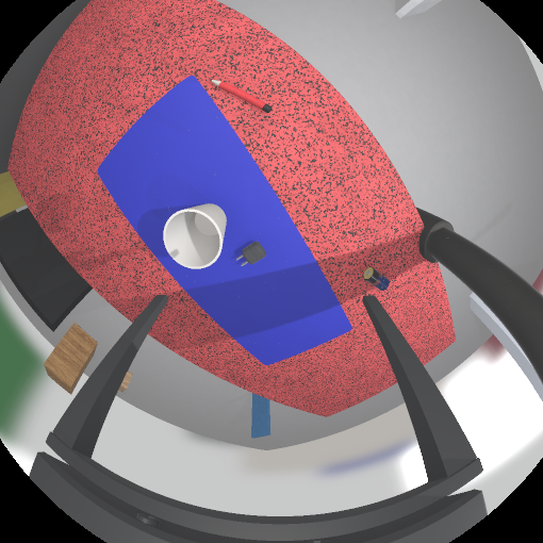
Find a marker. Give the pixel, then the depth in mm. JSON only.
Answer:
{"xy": [243, 95], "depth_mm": 198}

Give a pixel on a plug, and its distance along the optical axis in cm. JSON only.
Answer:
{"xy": [252, 253], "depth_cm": 30.6}

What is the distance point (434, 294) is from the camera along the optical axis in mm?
388

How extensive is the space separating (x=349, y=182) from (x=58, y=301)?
138.0 centimetres

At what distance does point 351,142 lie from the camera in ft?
0.79

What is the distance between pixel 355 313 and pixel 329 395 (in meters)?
0.39

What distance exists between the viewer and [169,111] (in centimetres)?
20.8

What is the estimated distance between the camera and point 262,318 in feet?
1.31

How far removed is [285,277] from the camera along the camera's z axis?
1.150ft

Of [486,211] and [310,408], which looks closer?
[310,408]

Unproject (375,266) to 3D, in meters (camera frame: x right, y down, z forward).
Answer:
(0.191, -0.007, 0.344)

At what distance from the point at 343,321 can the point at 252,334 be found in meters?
0.19

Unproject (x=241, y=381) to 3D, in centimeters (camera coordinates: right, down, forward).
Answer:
(-8.8, 31.6, 52.6)

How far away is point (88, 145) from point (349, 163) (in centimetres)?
45.3

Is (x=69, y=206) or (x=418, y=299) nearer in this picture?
(x=69, y=206)

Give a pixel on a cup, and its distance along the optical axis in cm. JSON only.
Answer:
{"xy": [195, 235], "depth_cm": 28.8}

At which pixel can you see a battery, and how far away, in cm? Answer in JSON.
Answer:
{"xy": [376, 278], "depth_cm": 32.7}

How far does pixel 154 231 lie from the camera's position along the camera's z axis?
0.30 m

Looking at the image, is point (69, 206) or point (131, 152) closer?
point (131, 152)

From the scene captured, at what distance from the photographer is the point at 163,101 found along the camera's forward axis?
19.8cm

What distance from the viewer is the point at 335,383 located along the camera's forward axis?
1.813 feet
